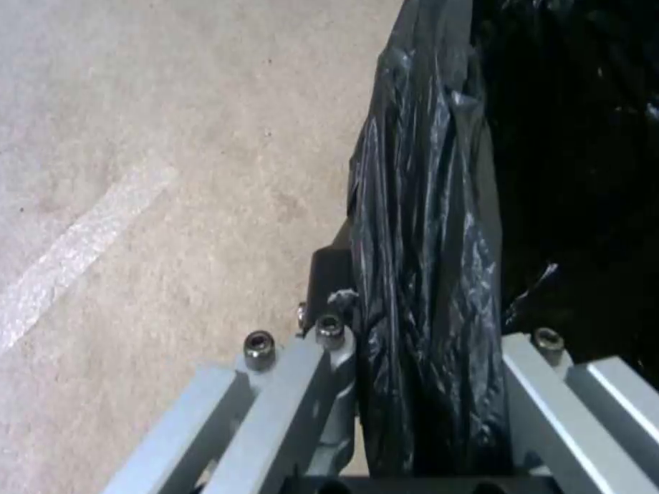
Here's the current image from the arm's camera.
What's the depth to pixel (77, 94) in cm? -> 36.3 centimeters.
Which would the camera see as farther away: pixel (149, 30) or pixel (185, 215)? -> Pixel (149, 30).
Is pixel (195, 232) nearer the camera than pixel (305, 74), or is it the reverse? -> Pixel (195, 232).
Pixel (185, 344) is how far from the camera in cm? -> 28.8 centimeters.
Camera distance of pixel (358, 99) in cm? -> 35.5 centimeters.
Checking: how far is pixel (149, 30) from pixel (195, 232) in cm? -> 19.9 centimeters.
